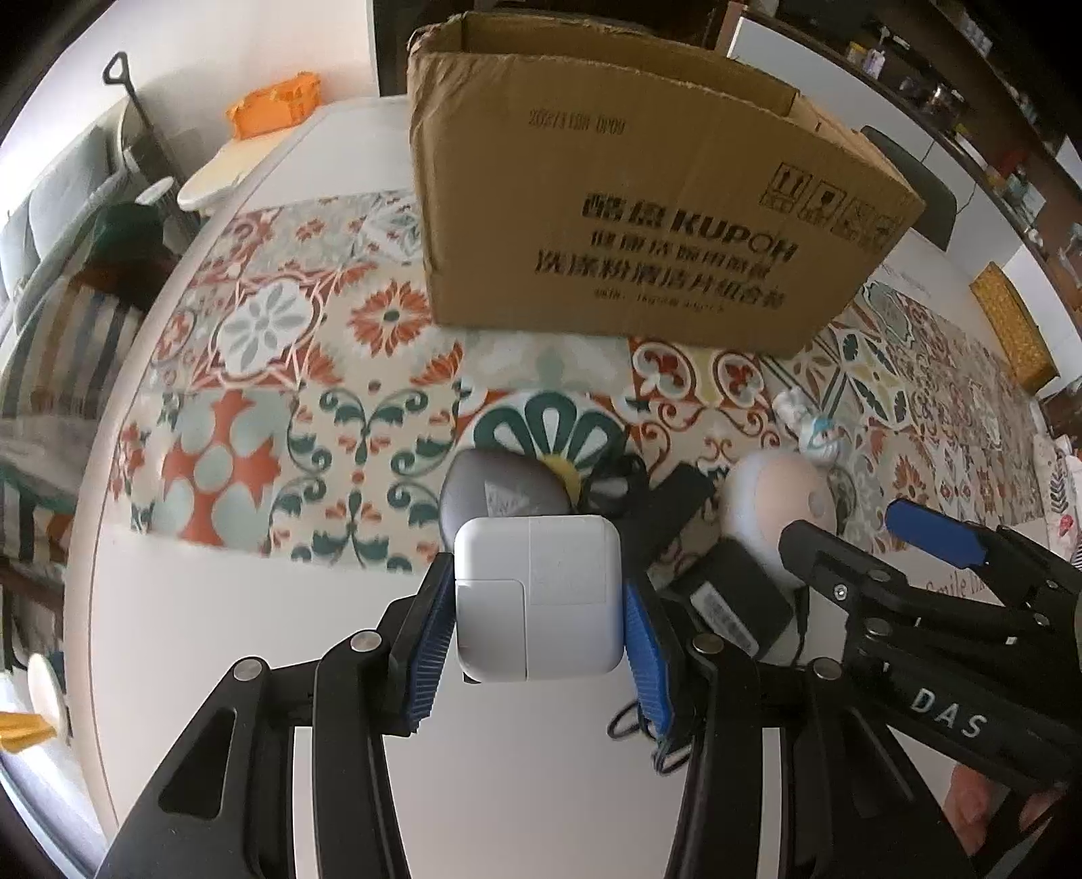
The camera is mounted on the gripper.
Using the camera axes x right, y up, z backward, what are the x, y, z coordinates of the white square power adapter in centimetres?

(0.0, -3.2, -9.5)

